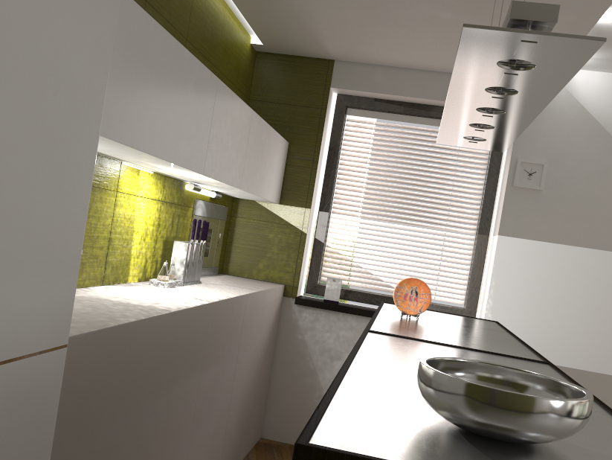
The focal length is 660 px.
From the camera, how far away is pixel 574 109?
166 inches

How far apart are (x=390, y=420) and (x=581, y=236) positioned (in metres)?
3.41

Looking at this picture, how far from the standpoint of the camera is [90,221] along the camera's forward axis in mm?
2652

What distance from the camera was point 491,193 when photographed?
4539mm

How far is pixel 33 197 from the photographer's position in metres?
1.42

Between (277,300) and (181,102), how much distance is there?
2.11m

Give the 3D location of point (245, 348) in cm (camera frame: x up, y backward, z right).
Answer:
(-66, -366, -34)

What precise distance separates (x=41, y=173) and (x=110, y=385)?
0.79 meters

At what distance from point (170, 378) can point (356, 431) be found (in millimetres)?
1559

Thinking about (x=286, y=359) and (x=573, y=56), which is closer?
(x=573, y=56)

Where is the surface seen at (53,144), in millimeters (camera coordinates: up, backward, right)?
(189, -1465, -562)

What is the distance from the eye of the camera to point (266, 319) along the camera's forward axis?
13.6 ft

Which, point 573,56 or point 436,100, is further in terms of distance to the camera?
point 436,100

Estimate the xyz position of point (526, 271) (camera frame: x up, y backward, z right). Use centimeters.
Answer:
(-26, -423, 141)

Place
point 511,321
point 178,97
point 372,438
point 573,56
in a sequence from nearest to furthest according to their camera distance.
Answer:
point 372,438 → point 573,56 → point 178,97 → point 511,321

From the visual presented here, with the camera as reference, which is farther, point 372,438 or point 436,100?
point 436,100

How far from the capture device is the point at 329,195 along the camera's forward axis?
186 inches

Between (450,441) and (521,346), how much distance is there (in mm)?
1731

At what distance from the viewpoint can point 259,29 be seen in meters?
4.15

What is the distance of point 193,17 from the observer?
11.2 ft

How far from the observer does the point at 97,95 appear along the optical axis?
1.63m

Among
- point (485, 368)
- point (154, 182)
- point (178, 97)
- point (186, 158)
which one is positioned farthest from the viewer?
point (154, 182)

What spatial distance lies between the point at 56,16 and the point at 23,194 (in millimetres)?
384
